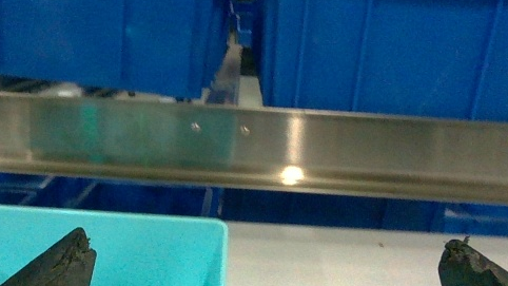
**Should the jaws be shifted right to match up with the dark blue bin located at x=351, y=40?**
Yep

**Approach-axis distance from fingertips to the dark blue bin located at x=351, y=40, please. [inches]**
Roughly 15.3 in ahead of the tips.

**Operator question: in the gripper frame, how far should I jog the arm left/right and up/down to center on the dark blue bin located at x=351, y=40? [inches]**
Shift 4.8 in right and 2.4 in down.

